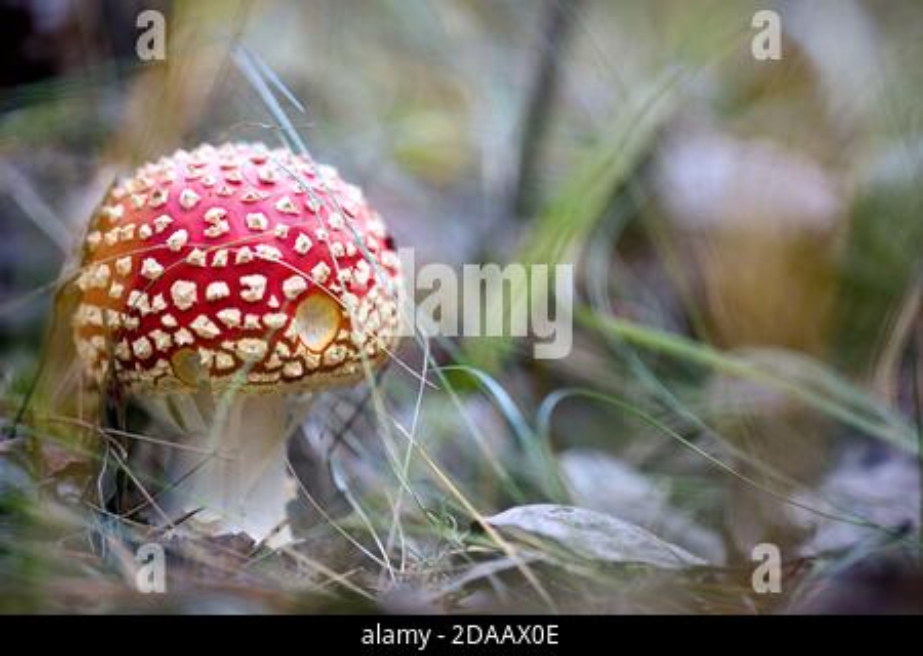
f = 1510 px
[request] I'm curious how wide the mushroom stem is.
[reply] about 2.9 centimetres
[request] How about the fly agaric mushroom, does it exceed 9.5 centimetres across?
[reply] no
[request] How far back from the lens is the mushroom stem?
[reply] about 36.7 centimetres
